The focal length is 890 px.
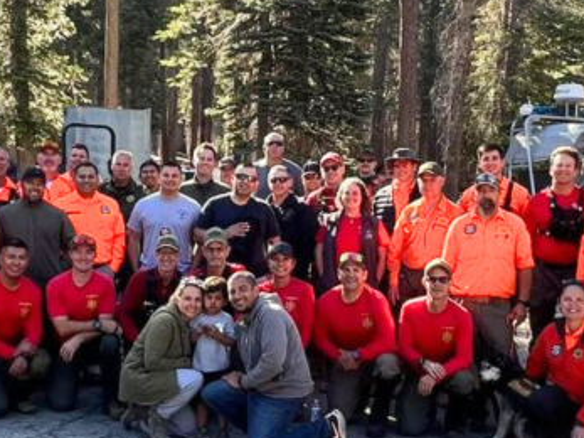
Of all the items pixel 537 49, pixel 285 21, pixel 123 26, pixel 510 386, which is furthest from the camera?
pixel 123 26

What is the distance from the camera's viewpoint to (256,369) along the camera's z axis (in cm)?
597

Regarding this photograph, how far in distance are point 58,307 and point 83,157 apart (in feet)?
5.25

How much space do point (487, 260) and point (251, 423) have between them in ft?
7.46

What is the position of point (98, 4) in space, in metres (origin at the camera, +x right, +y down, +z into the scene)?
(-7.21, -7.99, 32.27)

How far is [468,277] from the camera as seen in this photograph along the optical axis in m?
7.05

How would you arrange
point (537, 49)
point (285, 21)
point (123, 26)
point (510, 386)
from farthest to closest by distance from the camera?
point (123, 26), point (537, 49), point (285, 21), point (510, 386)

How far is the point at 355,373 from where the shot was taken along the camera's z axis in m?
6.68

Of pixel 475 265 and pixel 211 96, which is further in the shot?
pixel 211 96

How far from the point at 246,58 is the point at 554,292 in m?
11.9

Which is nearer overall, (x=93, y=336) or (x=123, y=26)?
(x=93, y=336)

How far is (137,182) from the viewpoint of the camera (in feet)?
29.1

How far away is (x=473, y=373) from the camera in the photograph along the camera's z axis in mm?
6576

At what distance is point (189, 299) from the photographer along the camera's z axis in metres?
6.18

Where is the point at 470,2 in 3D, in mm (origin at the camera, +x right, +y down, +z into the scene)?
(4639, -5701, 23748)

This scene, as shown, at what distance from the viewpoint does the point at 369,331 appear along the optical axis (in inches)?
264

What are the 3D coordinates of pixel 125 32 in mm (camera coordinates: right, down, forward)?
(-6255, -6975, 32659)

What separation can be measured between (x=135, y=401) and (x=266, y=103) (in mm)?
12235

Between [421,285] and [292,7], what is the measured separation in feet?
36.1

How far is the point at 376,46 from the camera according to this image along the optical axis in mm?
29400

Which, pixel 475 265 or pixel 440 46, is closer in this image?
pixel 475 265

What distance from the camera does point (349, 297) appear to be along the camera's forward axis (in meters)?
6.70

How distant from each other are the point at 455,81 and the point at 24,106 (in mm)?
11038
